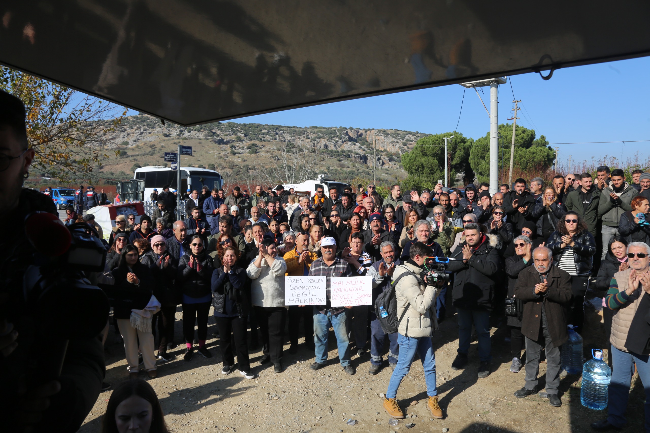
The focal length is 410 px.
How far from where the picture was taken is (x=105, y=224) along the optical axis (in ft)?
42.1

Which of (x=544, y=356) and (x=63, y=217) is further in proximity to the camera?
(x=63, y=217)

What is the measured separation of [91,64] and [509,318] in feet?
19.6

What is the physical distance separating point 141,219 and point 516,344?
7358mm

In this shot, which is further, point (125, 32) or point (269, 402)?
point (269, 402)

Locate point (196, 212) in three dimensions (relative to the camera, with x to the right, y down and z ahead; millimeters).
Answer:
(-3069, -100, 9695)

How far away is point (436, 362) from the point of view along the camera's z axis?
6516 millimetres

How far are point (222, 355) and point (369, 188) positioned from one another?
289 inches

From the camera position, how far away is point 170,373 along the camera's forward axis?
624cm

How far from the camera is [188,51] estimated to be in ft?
6.31

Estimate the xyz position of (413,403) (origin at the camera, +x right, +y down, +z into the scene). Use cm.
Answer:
(116, 245, 534)

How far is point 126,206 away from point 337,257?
31.5 feet

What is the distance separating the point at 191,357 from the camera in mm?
6707

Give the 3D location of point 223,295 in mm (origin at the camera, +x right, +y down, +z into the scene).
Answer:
(-1541, 1205, 6184)

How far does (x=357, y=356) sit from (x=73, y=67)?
5954 mm

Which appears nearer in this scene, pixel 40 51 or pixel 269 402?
pixel 40 51

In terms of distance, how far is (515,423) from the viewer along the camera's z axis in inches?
190

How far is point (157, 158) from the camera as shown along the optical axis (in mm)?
73562

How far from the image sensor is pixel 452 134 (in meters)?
47.0

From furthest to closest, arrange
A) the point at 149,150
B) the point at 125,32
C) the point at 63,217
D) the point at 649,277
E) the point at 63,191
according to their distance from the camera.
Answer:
the point at 149,150 → the point at 63,191 → the point at 63,217 → the point at 649,277 → the point at 125,32

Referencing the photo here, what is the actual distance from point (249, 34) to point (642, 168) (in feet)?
76.6

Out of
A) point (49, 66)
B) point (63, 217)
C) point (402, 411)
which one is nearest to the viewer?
point (49, 66)

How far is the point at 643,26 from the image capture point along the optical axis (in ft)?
4.23
